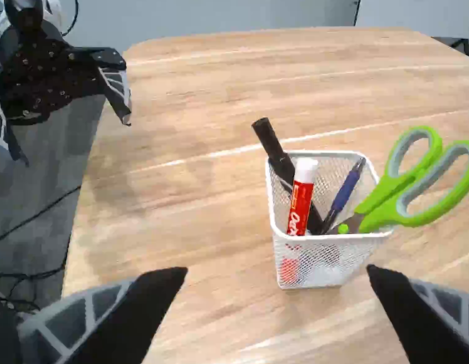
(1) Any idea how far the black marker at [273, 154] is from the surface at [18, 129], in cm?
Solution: 212.7 centimeters.
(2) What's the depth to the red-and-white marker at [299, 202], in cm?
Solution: 22.3 centimeters.
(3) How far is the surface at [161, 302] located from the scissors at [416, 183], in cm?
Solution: 18.1 centimeters.
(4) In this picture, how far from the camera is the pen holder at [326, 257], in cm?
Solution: 22.8 centimeters.
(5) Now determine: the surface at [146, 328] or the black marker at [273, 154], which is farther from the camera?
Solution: The black marker at [273, 154].
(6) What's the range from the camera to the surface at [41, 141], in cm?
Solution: 173.1 centimeters.
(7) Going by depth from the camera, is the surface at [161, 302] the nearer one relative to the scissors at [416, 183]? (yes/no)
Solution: Yes.
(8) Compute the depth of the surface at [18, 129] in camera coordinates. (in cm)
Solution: 183.5 centimeters.
